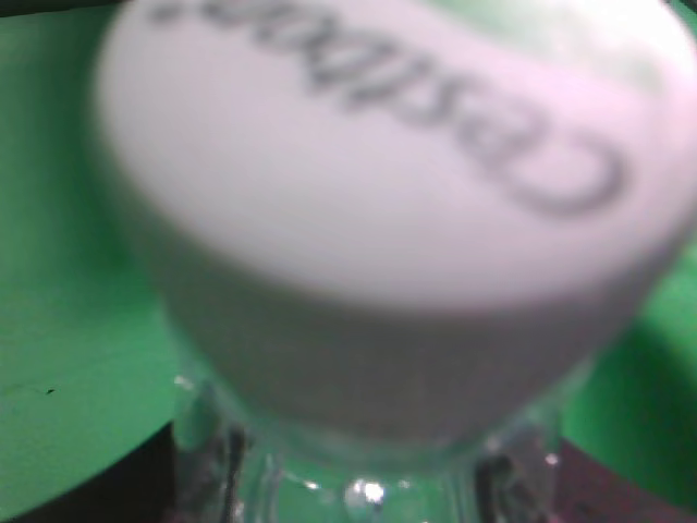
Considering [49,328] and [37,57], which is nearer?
[49,328]

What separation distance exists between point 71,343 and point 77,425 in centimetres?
5.9

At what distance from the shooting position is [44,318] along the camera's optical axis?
385 millimetres

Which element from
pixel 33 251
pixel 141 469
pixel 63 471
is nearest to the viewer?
pixel 141 469

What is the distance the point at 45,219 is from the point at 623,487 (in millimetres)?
457

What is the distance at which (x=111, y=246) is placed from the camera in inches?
16.68

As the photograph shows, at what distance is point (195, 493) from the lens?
6.7cm

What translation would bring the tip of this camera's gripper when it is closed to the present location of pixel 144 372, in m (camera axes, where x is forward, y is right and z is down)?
(0.251, -0.143, 0.057)

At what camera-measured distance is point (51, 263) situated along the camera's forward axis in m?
0.410

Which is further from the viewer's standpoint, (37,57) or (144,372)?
(37,57)

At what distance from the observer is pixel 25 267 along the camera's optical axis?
0.405m

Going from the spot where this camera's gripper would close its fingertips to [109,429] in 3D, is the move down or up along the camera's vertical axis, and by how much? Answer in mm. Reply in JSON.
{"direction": "down", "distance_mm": 88}

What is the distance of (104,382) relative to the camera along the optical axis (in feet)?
1.194

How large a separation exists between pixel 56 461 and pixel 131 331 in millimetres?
92

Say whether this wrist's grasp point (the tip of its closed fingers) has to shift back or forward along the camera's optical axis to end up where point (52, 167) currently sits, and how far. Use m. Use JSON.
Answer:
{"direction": "forward", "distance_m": 0.336}

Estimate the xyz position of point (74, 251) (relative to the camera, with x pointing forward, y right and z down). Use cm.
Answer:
(41.8, -21.2, 0.6)

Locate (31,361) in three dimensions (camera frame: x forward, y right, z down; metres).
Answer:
(0.367, -0.216, 0.080)

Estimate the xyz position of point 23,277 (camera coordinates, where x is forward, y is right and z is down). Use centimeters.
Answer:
(40.1, -24.1, 2.5)

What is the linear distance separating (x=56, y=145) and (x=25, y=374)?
0.678ft

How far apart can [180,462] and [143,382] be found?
323 mm

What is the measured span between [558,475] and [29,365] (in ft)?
1.264

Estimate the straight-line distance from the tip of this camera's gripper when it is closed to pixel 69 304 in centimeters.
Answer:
34.2

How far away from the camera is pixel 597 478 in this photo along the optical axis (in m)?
0.070

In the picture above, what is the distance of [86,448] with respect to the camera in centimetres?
33.9

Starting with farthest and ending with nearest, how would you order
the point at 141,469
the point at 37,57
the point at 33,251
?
the point at 37,57 > the point at 33,251 > the point at 141,469

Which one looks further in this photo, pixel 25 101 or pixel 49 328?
pixel 25 101

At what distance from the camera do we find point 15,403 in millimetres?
351
